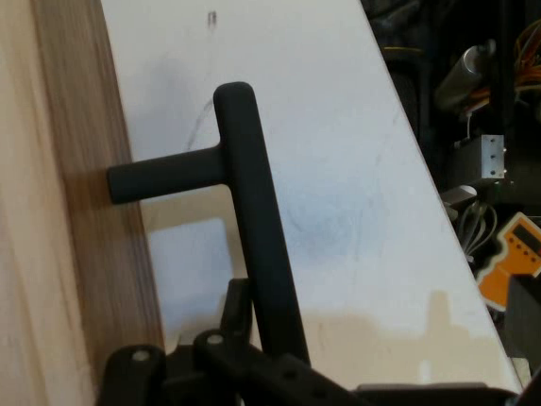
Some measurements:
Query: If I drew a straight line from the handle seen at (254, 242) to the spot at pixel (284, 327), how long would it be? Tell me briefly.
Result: About 2.7 centimetres, straight-line.
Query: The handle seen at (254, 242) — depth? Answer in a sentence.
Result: It's 17.6 centimetres away.
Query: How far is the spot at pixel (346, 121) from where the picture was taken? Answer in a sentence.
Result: That's 26.8 centimetres.
